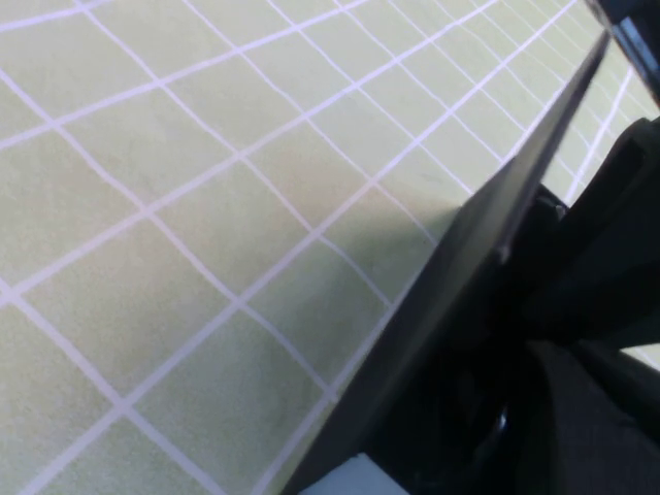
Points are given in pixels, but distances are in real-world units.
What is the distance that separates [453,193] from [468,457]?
13.9cm

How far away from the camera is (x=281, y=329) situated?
18.9cm

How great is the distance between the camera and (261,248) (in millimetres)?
204

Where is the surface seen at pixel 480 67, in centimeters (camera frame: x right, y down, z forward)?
(9.1, -11.1, 36.9)

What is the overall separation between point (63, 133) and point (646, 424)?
0.566 ft

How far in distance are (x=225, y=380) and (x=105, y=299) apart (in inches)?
1.51

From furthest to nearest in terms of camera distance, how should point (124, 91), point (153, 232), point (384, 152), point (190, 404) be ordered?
1. point (384, 152)
2. point (124, 91)
3. point (153, 232)
4. point (190, 404)

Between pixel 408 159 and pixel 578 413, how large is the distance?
206 millimetres

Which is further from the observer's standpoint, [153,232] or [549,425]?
[153,232]

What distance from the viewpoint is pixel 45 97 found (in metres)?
0.19

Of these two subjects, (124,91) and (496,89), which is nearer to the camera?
(124,91)

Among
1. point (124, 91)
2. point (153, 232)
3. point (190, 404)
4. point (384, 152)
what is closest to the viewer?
point (190, 404)

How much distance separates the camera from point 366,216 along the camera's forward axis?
0.24 meters

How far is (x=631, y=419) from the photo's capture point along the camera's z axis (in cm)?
8.2

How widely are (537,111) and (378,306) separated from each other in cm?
22.0

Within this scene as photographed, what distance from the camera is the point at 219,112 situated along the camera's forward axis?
0.753 ft

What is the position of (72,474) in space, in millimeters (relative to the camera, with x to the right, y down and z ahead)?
(-56, 48, 139)

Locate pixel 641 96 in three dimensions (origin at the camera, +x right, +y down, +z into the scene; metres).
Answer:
(0.249, -0.126, 0.494)

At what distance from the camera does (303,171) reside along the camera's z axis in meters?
0.24

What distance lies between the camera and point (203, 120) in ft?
0.73

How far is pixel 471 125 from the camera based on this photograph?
0.33m

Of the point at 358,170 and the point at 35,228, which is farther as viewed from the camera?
the point at 358,170

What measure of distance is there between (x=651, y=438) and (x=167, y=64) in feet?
0.67
